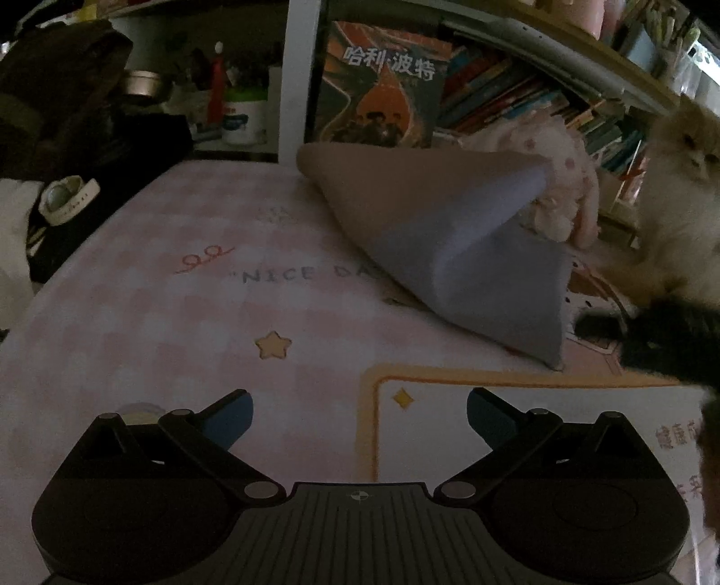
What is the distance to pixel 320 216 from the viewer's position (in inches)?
14.52

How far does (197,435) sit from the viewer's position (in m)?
0.08

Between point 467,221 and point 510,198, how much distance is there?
64 millimetres

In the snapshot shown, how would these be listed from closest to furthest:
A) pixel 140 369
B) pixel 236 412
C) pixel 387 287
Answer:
1. pixel 236 412
2. pixel 140 369
3. pixel 387 287

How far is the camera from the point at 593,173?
368 millimetres

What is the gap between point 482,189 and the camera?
284 mm

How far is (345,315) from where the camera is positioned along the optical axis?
26.4 centimetres

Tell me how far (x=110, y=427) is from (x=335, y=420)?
0.471ft

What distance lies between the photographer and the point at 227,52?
49.5 cm

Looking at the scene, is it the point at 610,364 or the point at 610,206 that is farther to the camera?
the point at 610,206

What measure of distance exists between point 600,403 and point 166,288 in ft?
1.28

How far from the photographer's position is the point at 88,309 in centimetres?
22.2

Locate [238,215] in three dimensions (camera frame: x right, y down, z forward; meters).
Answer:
(-0.138, -0.106, 0.349)

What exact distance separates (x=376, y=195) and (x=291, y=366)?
183mm

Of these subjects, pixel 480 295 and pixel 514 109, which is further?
pixel 514 109

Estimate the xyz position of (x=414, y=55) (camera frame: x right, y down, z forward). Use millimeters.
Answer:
(69, -332, 342)

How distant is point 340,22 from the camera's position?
325mm

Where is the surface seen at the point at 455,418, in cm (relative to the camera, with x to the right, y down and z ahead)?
(6.3, 7.2, 21.1)

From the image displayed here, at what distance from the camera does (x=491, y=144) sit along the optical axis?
40.5cm

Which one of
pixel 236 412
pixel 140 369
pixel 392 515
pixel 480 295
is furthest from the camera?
pixel 480 295

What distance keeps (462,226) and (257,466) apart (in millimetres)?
234

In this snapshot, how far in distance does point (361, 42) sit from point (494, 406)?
0.45m

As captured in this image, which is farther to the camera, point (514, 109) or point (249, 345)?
point (514, 109)
